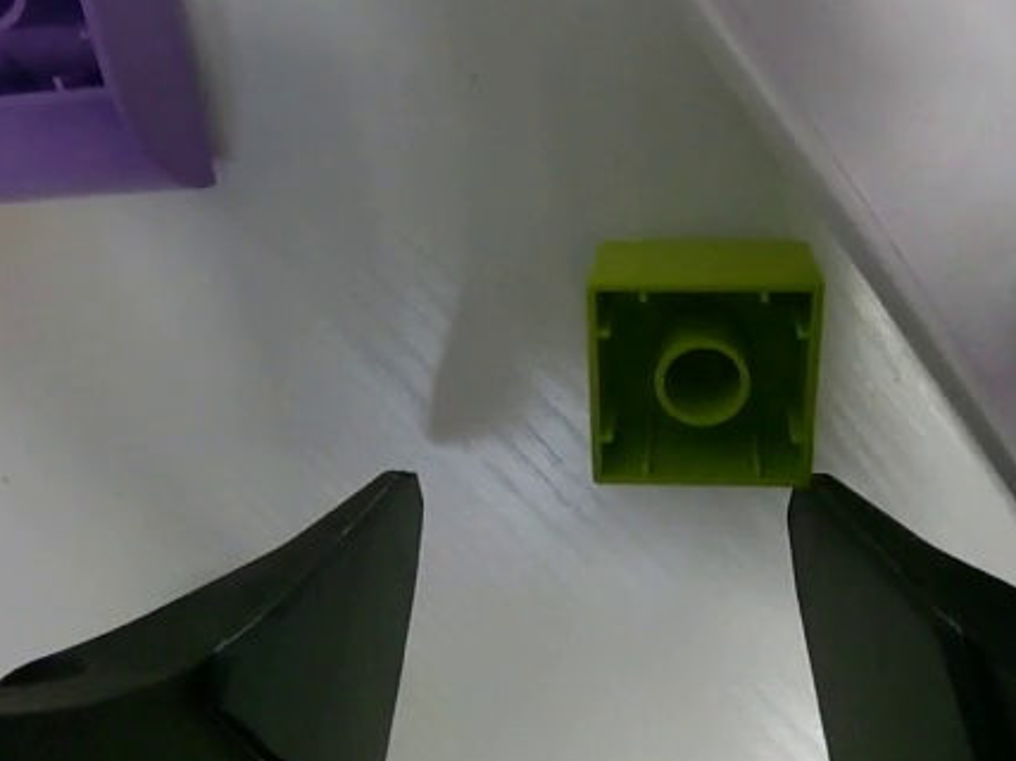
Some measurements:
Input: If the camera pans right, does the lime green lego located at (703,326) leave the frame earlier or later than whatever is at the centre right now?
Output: later
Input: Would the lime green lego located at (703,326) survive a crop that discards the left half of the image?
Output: yes
